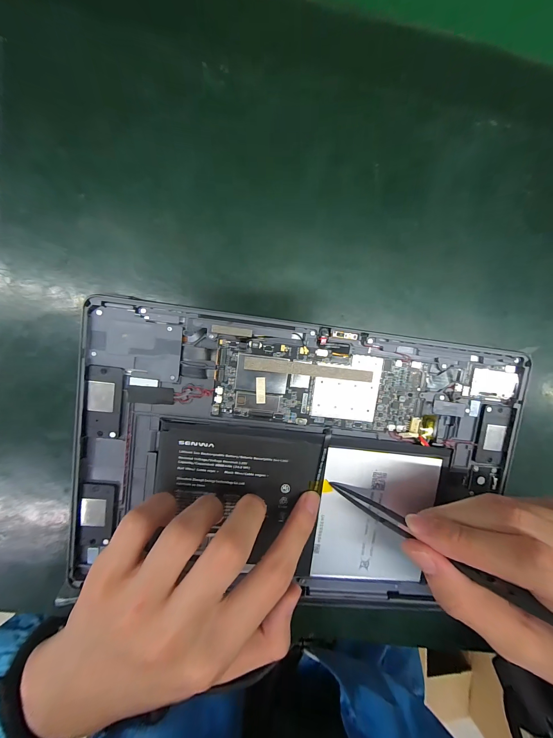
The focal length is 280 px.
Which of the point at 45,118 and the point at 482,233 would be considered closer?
the point at 45,118

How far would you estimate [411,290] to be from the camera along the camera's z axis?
0.587 feet

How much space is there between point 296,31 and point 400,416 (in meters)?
0.230

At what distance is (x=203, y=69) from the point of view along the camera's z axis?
0.154m

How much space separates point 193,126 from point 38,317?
0.140m

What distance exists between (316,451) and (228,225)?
14.5 centimetres

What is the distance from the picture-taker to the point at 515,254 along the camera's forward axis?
0.598 feet

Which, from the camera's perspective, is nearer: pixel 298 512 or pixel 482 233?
pixel 298 512

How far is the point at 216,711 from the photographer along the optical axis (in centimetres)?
22.2

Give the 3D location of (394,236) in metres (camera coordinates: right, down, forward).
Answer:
(0.072, -0.081, 0.172)

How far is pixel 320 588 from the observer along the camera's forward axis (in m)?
0.179

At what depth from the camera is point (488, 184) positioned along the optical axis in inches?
6.89

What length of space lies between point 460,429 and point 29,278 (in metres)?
0.270

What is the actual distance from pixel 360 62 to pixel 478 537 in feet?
0.825

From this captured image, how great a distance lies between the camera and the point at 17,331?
166 mm

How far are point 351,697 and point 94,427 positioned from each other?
0.263 metres

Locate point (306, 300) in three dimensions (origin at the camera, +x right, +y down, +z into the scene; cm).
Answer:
(1.8, -4.2, 17.4)

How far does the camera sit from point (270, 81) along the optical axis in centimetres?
16.0

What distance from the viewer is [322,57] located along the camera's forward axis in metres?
0.161

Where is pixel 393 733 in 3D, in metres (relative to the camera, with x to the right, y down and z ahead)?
(0.083, 0.258, 0.199)
